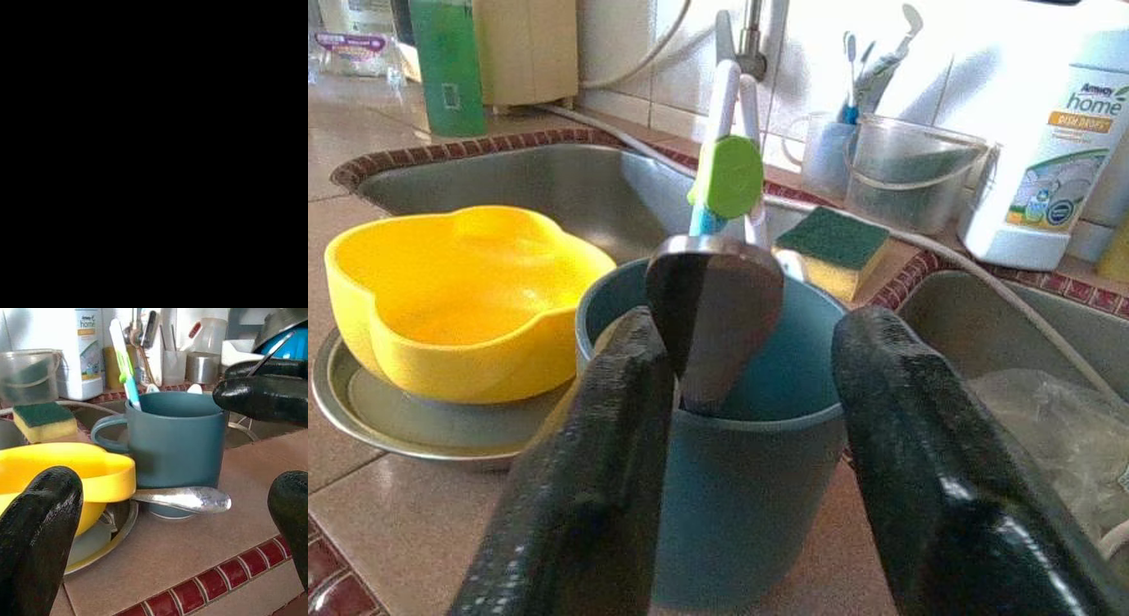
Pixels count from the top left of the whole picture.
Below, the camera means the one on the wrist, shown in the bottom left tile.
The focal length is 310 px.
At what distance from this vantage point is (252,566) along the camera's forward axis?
0.719 feet

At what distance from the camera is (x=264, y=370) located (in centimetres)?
22.7

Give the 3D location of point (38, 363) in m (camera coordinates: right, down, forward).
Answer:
(-0.197, -0.168, 0.515)

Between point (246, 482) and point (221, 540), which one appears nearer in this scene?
point (221, 540)

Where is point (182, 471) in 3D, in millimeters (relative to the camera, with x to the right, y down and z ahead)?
(22, 7, 230)

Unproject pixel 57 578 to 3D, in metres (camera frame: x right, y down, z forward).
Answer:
(-0.026, 0.031, 0.080)

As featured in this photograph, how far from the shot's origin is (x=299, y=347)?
2.223 ft

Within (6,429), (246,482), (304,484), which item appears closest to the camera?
(304,484)

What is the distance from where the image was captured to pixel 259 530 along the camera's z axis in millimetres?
248

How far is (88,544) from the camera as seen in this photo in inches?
7.78

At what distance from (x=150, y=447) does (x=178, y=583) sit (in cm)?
9.7

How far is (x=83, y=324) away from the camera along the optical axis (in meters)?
0.533

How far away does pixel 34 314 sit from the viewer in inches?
22.49

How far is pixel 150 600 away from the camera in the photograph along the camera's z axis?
0.622 feet

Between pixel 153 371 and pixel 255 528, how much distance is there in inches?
19.82

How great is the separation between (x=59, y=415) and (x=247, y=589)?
0.335 meters

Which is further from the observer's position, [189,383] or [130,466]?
[189,383]

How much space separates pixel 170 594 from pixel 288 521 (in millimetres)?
127

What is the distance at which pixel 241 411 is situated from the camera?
195 mm

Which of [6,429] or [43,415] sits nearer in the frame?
[43,415]

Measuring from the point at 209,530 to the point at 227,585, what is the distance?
5.0cm

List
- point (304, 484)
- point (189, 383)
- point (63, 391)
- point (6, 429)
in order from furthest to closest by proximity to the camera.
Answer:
point (189, 383), point (63, 391), point (6, 429), point (304, 484)

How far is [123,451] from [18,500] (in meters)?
0.174
